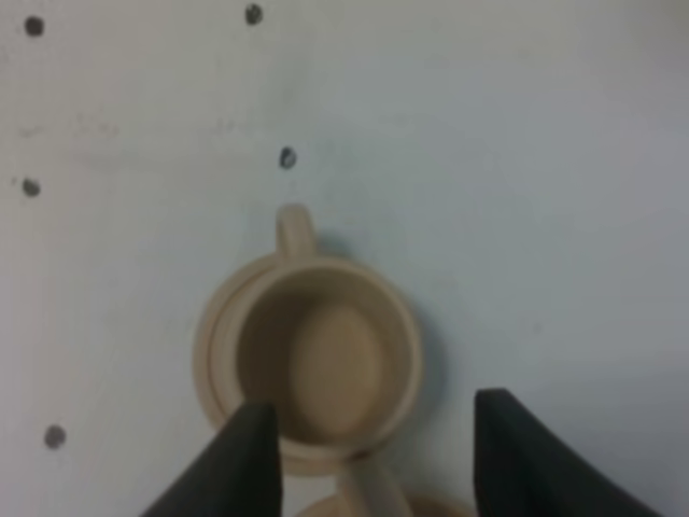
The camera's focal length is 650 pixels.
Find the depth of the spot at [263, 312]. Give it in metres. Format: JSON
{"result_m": 0.196}
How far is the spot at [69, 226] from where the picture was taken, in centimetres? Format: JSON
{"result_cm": 20.9}
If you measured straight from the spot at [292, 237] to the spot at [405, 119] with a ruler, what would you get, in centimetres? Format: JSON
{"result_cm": 8.2}
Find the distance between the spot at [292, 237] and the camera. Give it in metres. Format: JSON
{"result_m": 0.187}
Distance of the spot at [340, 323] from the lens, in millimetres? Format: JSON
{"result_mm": 215}
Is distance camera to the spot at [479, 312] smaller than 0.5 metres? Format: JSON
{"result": true}
